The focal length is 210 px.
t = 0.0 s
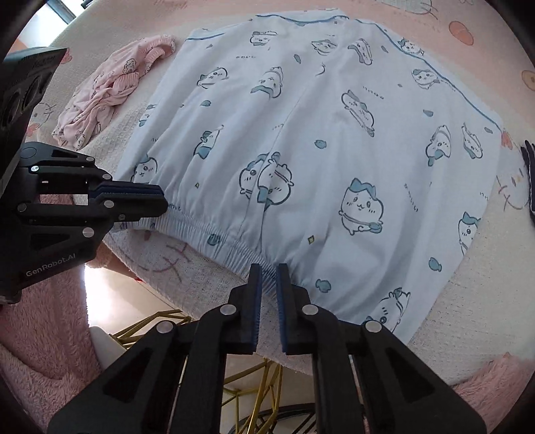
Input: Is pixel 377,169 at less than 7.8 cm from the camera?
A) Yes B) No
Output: B
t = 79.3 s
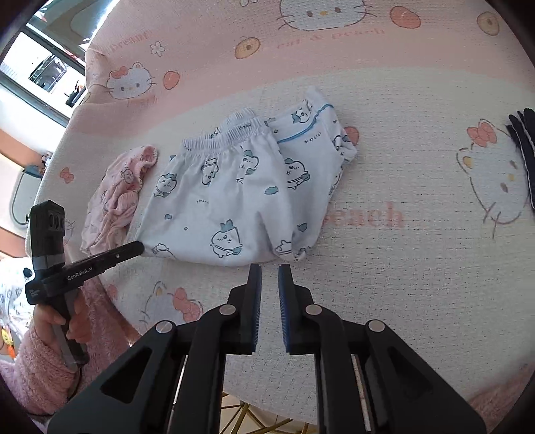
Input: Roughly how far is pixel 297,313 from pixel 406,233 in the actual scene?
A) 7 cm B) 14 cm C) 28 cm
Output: B
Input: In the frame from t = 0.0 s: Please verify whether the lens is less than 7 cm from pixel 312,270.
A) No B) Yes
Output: A
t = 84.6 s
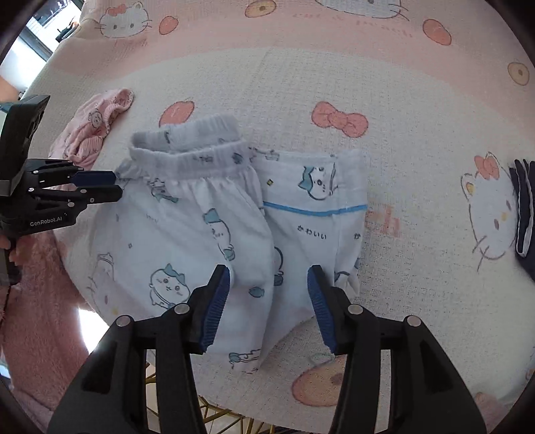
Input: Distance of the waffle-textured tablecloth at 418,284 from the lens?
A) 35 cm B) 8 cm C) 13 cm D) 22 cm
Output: C
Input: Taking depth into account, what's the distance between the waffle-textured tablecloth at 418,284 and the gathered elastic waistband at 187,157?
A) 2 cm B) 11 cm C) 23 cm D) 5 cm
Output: C
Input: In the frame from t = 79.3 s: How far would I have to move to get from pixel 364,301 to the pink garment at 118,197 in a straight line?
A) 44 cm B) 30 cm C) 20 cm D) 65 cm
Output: A
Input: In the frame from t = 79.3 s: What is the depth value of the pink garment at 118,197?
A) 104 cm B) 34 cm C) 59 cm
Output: B
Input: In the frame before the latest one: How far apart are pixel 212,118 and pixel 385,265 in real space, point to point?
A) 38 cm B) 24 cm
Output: A
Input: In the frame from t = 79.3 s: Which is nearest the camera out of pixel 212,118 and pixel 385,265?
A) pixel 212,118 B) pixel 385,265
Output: B
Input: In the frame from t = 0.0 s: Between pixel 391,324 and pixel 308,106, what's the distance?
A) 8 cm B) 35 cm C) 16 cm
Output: C
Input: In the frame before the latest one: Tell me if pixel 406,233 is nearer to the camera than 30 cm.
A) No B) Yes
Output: B
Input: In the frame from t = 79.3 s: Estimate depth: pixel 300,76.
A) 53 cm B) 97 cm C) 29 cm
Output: C
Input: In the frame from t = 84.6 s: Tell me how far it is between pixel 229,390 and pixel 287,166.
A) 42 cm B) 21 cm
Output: B
